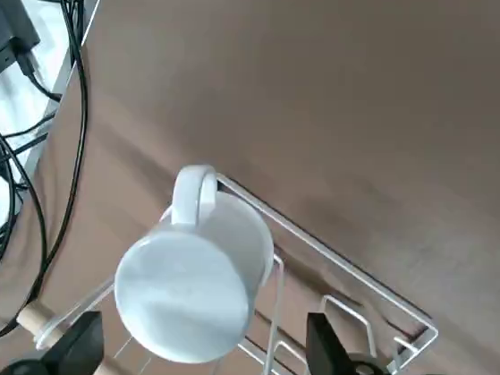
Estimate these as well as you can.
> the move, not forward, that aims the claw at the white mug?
0.6 cm to the left, 1.5 cm up
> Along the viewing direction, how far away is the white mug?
approximately 15.3 cm
